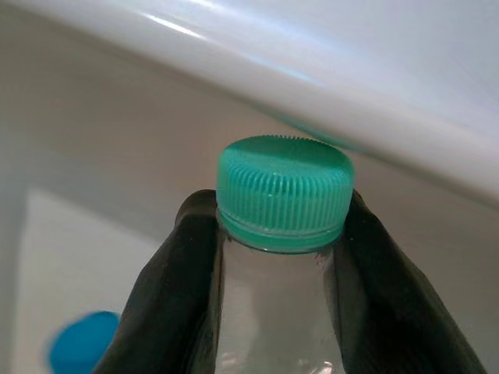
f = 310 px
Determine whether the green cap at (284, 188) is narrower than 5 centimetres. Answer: Yep.
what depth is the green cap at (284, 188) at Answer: The green cap at (284, 188) sits 6.0 centimetres from the camera.
